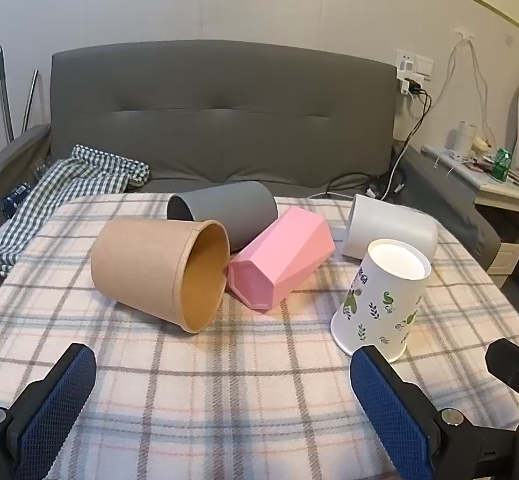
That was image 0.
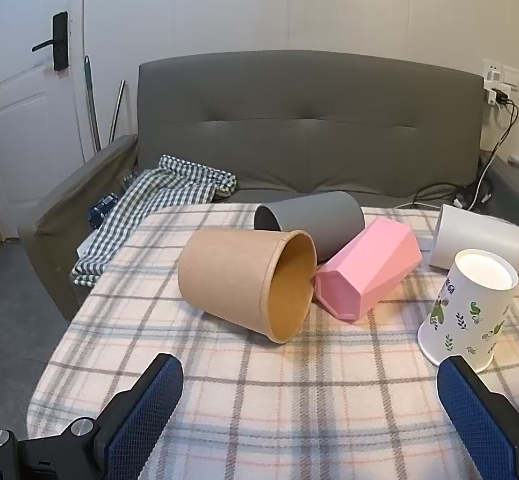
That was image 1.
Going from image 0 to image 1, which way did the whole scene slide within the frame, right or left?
Right.
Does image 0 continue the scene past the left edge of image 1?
No.
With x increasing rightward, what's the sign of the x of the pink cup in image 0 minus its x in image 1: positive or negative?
Negative.
